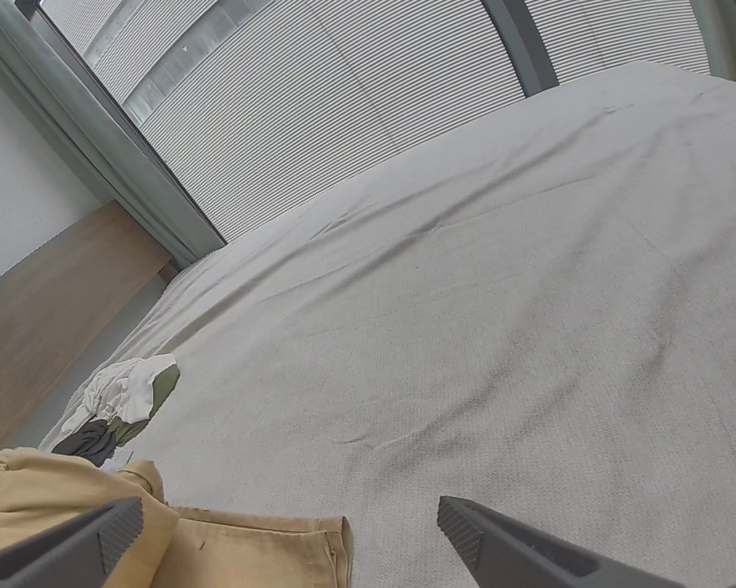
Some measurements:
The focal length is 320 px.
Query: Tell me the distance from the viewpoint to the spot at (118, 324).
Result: 100.2 cm
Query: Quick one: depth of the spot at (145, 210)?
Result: 115.2 cm
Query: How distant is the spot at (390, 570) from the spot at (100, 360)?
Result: 120.7 cm
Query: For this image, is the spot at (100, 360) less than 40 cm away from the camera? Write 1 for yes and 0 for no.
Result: 0
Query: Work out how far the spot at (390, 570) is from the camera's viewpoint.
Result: 14.9 cm
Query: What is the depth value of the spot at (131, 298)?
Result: 105.6 cm
